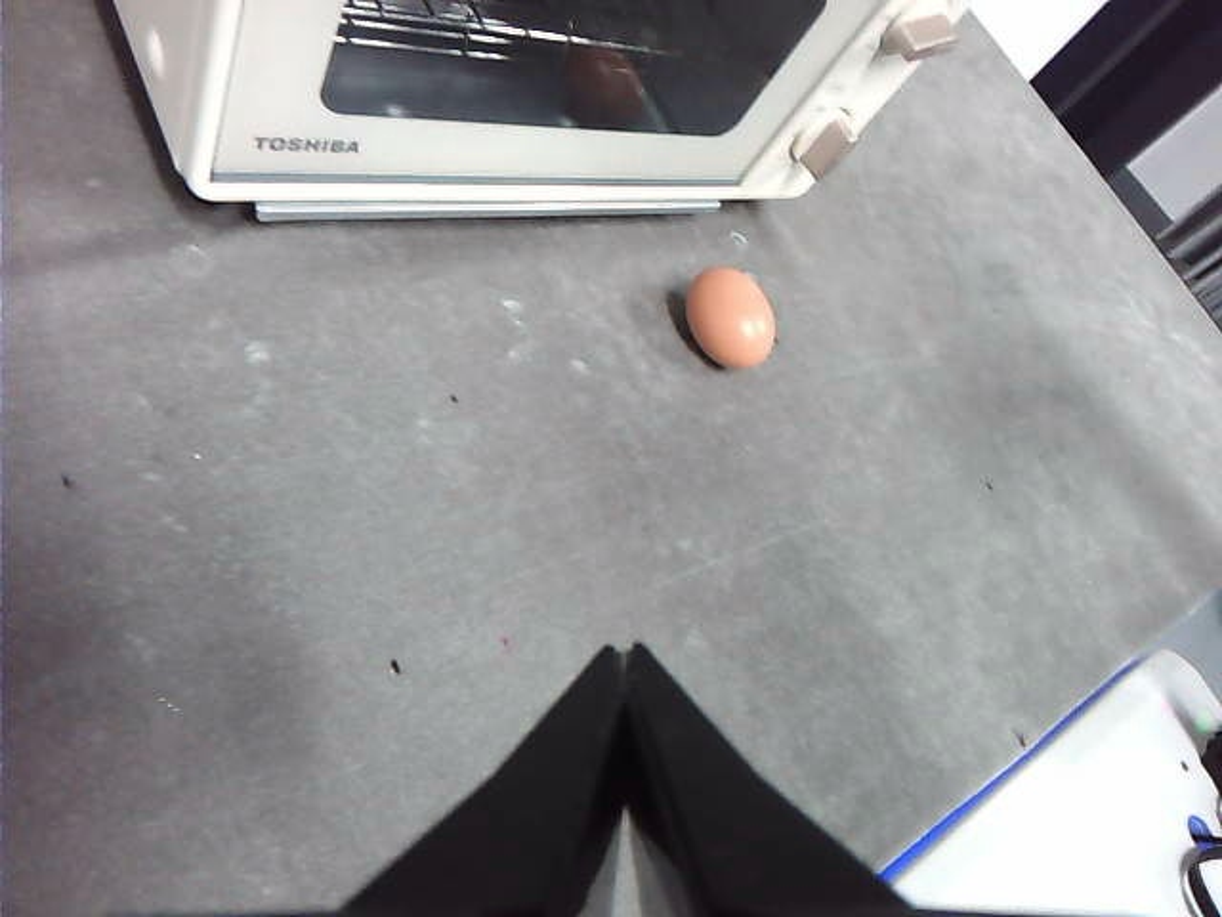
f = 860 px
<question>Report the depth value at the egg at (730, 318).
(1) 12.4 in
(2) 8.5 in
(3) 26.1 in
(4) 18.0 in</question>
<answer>(4) 18.0 in</answer>
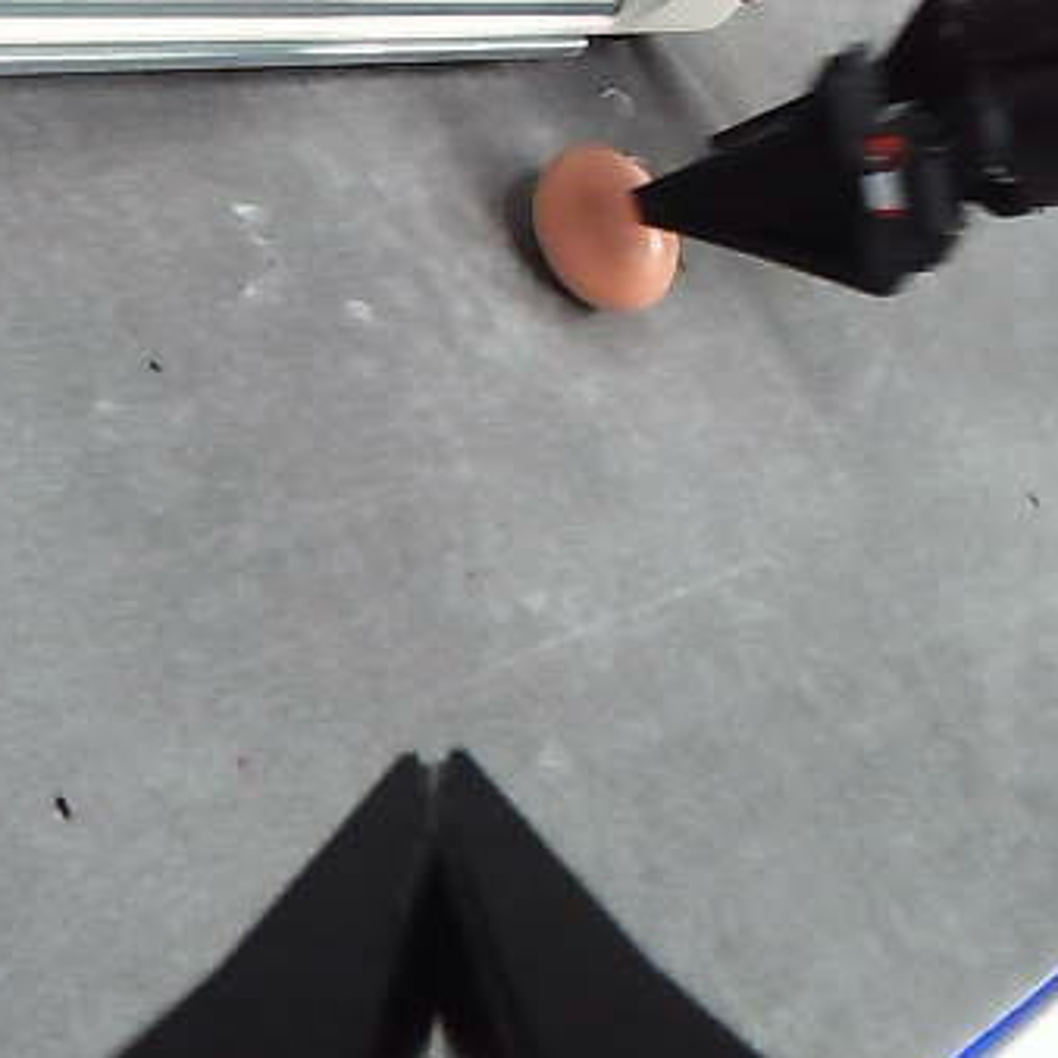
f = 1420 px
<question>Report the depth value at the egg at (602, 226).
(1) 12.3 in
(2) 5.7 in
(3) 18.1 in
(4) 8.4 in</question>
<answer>(3) 18.1 in</answer>
